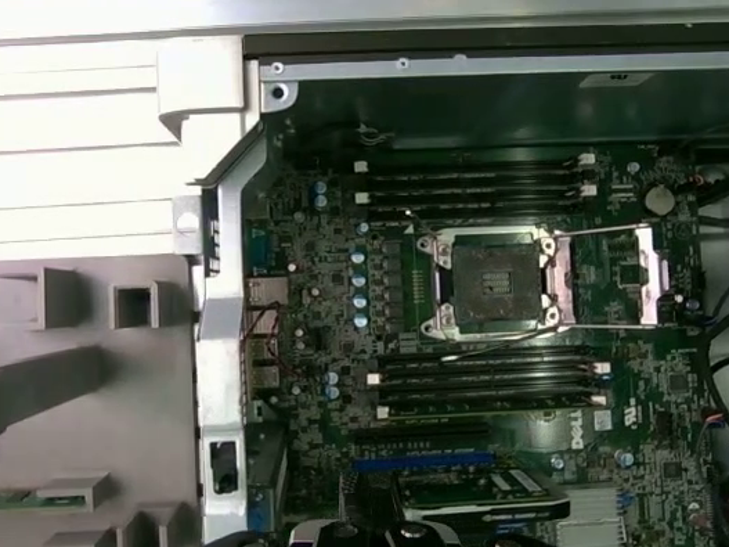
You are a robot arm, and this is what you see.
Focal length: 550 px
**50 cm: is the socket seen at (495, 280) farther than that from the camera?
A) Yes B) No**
B

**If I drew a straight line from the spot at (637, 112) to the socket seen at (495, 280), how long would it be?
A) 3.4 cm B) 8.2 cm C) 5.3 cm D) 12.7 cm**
D

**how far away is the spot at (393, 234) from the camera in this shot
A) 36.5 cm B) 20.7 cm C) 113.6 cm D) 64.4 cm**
A

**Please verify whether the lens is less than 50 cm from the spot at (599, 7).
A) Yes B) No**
A

